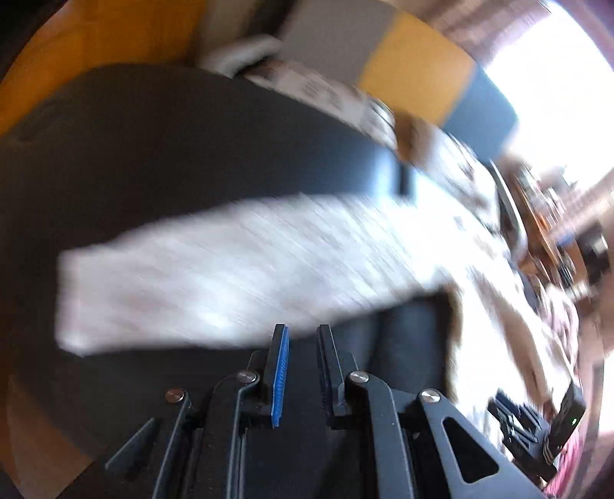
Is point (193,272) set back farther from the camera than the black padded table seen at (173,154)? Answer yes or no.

No

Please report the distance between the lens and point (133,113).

Somewhere near 25.2 cm.

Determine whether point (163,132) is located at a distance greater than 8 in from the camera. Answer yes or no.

Yes

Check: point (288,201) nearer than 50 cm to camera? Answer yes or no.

Yes

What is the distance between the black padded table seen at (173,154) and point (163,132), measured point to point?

My estimate is 6.1 cm.

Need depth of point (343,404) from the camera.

Roughly 7.1 cm.

